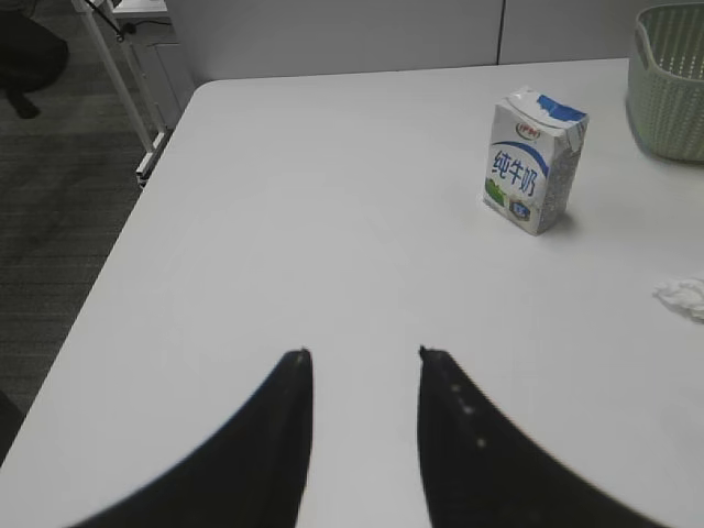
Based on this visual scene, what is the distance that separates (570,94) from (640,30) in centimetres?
10.4

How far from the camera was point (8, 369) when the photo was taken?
4.033 feet

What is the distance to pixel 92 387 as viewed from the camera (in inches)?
15.63

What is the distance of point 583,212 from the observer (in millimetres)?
486

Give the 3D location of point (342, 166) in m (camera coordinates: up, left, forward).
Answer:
(0.082, 0.010, 0.555)

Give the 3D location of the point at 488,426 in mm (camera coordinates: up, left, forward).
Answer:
(-28, -21, 85)

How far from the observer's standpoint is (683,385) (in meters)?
0.367

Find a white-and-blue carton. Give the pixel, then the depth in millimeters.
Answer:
[531, 163], 425 millimeters

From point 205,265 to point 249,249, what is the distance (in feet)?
0.132

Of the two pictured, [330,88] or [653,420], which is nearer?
[653,420]

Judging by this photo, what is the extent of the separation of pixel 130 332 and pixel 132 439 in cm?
9.1

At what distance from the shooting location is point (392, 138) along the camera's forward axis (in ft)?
1.910

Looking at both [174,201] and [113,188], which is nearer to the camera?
[174,201]

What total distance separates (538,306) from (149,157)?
138.0cm

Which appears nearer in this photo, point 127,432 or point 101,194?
point 127,432

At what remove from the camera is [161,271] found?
471mm

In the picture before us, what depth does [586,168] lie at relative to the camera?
0.526 metres

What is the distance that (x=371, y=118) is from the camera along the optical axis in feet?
2.012
